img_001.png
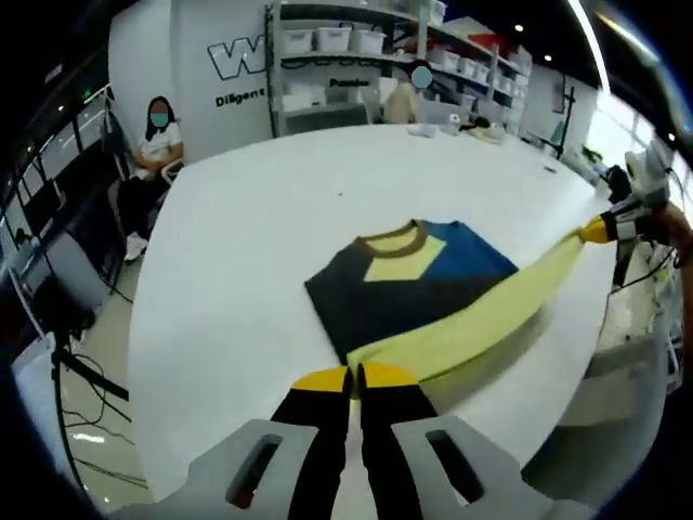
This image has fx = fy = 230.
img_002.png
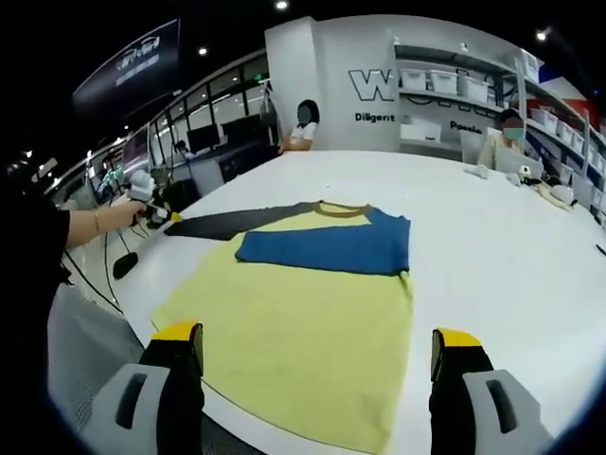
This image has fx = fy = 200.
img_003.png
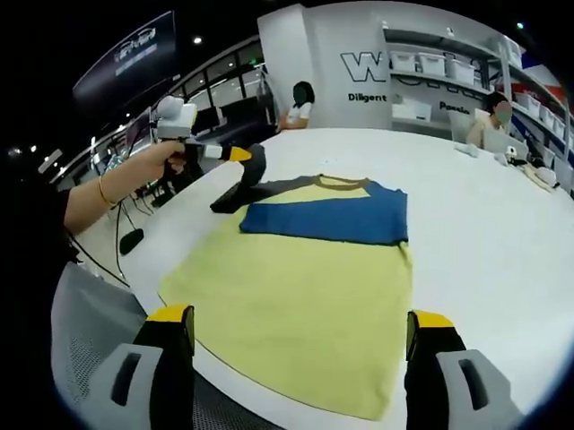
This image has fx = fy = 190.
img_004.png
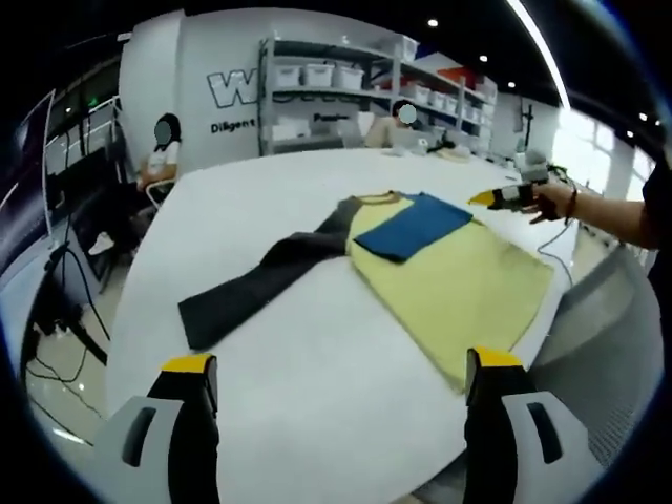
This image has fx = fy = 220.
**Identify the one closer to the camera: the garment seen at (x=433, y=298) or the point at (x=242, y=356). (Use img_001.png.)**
The point at (x=242, y=356).

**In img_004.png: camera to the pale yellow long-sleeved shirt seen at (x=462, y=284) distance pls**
11.1 inches.

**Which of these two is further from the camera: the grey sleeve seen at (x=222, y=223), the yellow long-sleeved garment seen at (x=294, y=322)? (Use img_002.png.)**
The grey sleeve.

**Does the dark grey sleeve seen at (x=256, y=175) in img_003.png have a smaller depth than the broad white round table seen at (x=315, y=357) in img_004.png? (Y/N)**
N.

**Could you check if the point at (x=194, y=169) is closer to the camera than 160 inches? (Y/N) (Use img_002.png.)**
Y.

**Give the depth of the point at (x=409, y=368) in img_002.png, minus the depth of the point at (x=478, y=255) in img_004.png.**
-7.1 inches.

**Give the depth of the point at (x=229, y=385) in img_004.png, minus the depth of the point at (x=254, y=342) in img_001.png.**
-3.9 inches.

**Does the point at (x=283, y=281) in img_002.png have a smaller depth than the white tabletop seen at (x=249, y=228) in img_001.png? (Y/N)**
Y.

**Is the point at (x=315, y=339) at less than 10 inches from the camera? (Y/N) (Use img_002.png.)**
Y.

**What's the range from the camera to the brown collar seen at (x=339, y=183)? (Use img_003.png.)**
16.8 inches.

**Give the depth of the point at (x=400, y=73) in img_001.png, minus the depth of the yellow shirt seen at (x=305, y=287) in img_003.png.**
77.5 inches.

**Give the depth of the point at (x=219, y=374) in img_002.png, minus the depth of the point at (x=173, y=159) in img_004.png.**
-44.5 inches.

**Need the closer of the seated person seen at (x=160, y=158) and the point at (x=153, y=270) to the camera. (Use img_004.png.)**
The point at (x=153, y=270).

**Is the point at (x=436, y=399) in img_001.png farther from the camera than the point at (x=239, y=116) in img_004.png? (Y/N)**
N.

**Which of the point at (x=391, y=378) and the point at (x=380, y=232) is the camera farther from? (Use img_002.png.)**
The point at (x=380, y=232).

